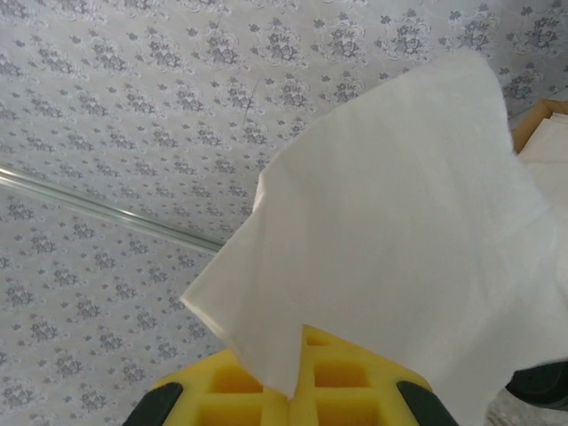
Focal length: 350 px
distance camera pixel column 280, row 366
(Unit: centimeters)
6.7

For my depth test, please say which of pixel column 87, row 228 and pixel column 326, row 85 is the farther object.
pixel column 87, row 228

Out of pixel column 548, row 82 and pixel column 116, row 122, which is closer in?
pixel column 548, row 82

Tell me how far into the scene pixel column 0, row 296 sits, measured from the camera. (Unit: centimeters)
67.7

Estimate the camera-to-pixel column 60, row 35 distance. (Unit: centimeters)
49.1

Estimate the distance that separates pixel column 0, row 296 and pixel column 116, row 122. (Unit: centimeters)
41.9

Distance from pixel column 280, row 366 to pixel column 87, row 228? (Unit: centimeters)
89.2

